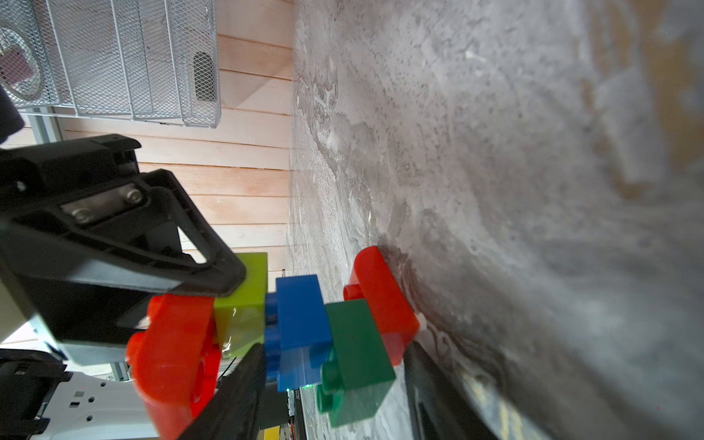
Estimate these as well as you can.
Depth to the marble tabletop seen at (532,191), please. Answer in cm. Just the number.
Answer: 5.9
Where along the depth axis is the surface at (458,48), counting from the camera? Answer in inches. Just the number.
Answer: 3.1
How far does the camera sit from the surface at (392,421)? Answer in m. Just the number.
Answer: 0.126
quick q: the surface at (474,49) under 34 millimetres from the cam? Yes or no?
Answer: no
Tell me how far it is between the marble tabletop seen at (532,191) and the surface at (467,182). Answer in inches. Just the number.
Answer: 0.8
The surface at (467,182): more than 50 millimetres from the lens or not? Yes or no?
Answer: yes
